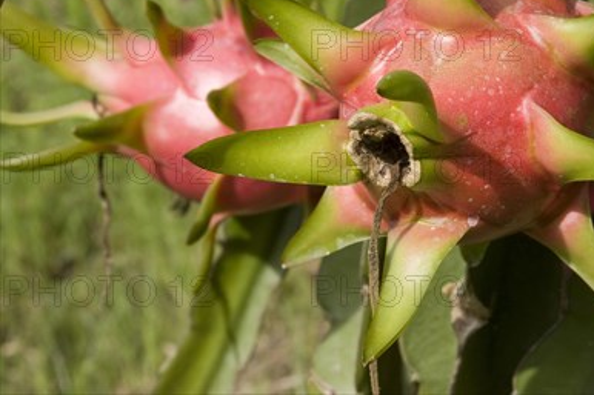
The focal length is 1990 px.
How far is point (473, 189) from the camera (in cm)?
60.3
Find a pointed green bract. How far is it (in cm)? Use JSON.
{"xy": [283, 154], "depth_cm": 60.6}
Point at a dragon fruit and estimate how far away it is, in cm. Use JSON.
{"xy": [451, 117], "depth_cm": 59.6}
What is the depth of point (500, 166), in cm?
60.3
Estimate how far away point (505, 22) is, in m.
0.620
